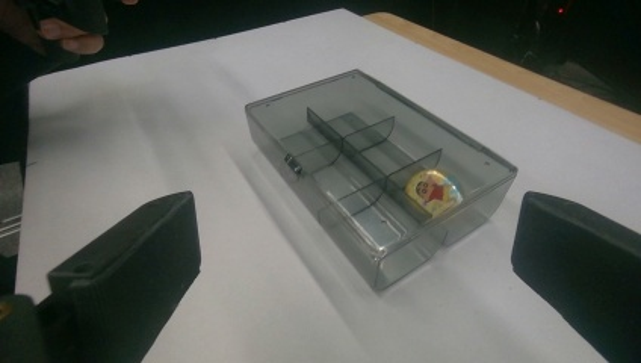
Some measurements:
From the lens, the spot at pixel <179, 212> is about 3 inches away.
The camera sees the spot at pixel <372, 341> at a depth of 7 inches.
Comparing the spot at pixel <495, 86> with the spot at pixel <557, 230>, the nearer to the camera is the spot at pixel <557, 230>.
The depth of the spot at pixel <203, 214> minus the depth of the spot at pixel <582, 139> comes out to -2 inches.
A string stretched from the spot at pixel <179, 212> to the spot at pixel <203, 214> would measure 8 inches.
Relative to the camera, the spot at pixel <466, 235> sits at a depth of 9 inches.
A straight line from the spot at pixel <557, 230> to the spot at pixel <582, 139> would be 13 inches long.
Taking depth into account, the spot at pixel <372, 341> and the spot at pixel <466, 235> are 4 inches apart.
